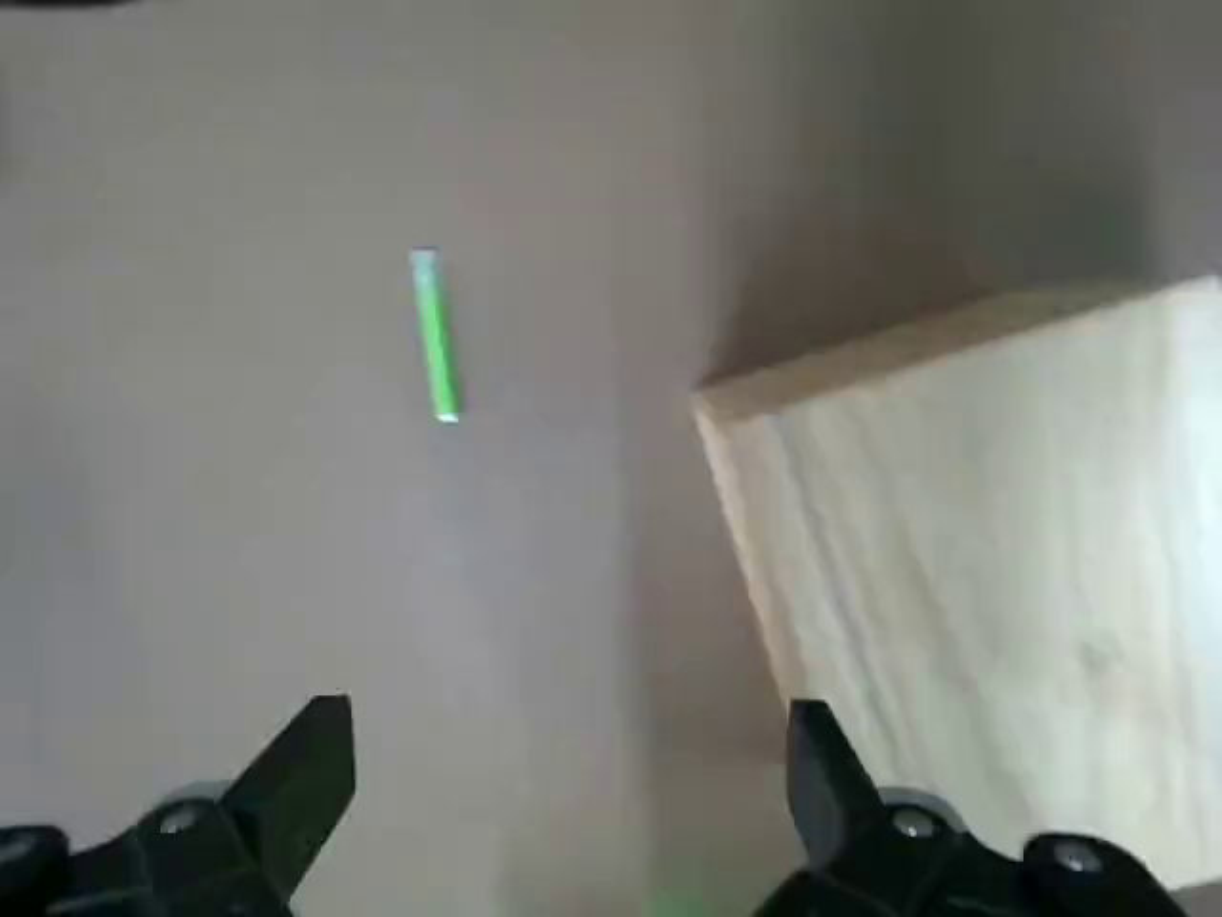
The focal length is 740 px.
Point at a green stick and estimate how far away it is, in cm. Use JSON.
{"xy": [426, 262], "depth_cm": 57.0}
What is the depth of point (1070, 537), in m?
0.402
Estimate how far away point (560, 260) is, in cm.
56.8
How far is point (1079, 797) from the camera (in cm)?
43.5
